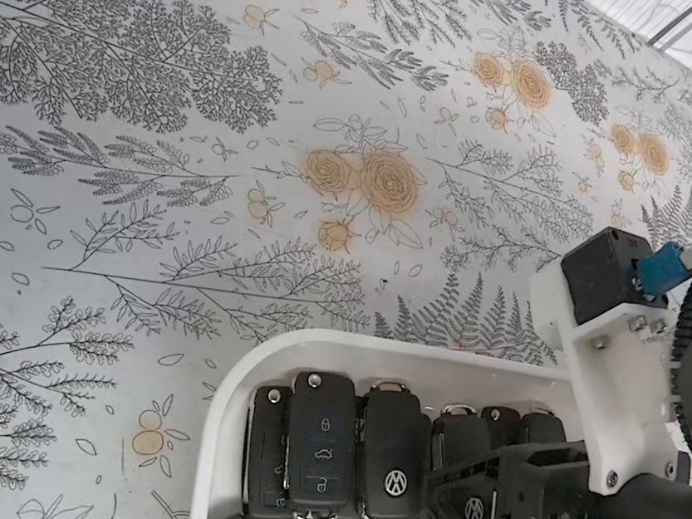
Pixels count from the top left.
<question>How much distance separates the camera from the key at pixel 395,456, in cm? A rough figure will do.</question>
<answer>28</answer>
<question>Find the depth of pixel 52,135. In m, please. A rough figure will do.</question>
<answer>0.32</answer>
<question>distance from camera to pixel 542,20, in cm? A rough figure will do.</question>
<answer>50</answer>
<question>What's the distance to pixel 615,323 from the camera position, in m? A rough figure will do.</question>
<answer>0.19</answer>
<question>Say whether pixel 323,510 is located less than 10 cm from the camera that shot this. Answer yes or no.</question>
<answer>no</answer>
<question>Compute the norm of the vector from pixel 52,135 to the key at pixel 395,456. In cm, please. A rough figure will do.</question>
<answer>22</answer>
